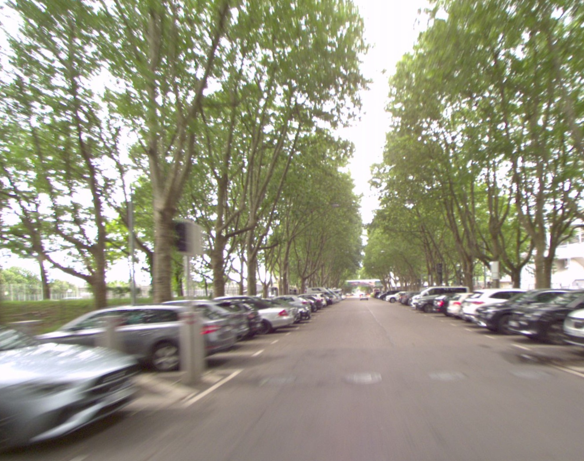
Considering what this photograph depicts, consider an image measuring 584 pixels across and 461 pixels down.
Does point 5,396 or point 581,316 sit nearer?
point 5,396

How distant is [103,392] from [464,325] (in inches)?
495

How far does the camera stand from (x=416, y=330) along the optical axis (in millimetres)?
12524

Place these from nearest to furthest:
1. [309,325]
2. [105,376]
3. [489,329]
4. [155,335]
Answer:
[105,376] < [155,335] < [489,329] < [309,325]

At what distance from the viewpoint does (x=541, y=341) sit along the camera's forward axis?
9129 mm

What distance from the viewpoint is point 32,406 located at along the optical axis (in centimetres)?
434

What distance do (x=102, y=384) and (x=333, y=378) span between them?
13.6ft

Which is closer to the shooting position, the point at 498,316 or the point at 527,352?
the point at 527,352

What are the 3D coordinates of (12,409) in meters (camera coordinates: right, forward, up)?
(-2.68, 4.17, -1.78)

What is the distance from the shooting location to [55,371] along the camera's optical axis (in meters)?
4.87

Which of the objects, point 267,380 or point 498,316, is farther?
point 498,316

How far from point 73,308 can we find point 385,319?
22632mm

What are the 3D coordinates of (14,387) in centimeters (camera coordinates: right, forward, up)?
(-274, 433, -161)

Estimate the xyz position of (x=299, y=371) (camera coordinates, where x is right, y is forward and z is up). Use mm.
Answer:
(221, 8356, -3029)

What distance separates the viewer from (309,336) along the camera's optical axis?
14.7 metres

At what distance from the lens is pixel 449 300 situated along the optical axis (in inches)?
818

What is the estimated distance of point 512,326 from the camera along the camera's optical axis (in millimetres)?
10643

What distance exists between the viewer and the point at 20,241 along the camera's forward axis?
40843 millimetres

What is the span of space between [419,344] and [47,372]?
7.59m

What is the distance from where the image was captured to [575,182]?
112 feet

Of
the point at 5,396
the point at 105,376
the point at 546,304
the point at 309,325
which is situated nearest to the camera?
the point at 5,396

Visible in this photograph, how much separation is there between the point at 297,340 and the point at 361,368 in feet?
18.4

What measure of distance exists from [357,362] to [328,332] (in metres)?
7.22
